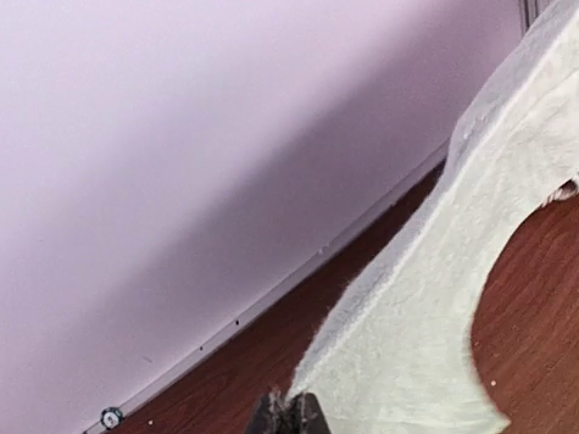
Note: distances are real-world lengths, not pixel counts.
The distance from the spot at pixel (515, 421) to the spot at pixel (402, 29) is 505 mm.
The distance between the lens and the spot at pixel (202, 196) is 476 mm.
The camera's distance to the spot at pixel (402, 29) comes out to 505 mm.
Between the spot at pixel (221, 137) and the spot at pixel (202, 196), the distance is 75 mm.
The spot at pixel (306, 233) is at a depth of 597 mm.
